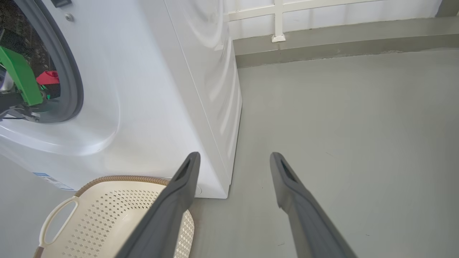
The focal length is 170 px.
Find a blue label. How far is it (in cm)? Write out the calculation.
Pixel: (50, 180)
Edges: (37, 172), (69, 190)
Apparent size = √((69 − 37)² + (190 − 172)²) = 37 px
Real size ≈ 10.8 cm
Distance = focal length × real size / apparent size = 170 × 10.8 / 37 = 49.6 cm
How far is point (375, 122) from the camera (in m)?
0.540
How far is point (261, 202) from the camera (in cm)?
44.3
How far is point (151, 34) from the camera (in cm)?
17.3
